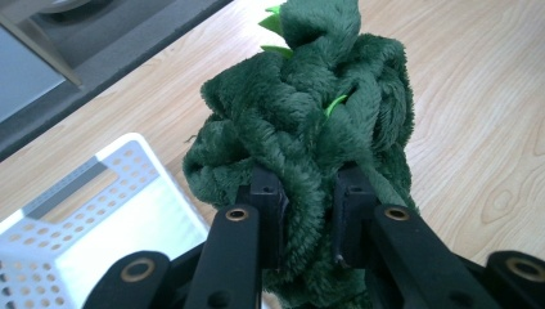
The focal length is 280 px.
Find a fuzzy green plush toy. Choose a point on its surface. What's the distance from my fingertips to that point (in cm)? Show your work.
Where the fingertips would meet: pixel (298, 170), depth ≈ 11.2 cm
Fuzzy green plush toy: pixel (309, 103), depth ≈ 8.1 cm
Ahead = object depth - fingertip depth = 8.1 - 11.2 = -3.1 cm
Right of the fingertips ≈ 0.0 cm
Down from the fingertips ≈ -2.1 cm
Total distance = √(ahead² + right² + down²) = √((-3.1)² + 0.0² + (-2.1)²) = 3.7 cm
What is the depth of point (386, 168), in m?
0.121
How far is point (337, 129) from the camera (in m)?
0.085
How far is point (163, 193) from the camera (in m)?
0.322
